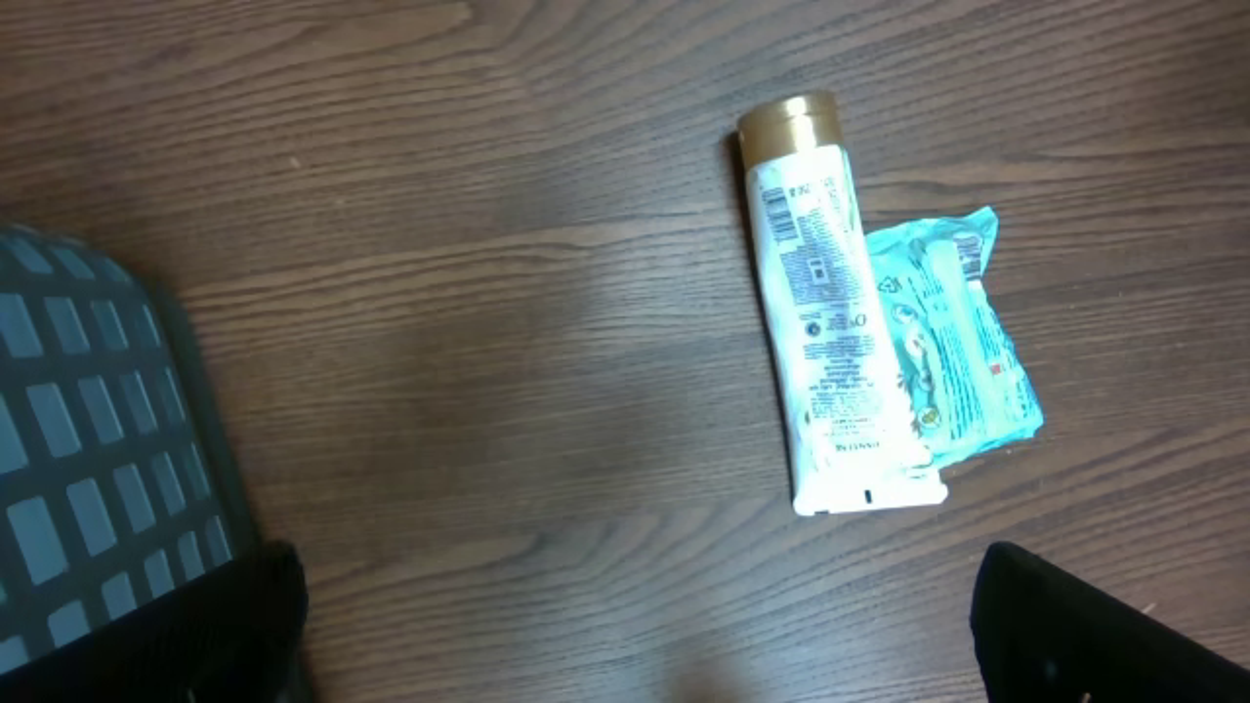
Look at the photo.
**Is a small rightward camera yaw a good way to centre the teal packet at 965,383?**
yes

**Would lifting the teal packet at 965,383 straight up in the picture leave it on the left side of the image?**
no

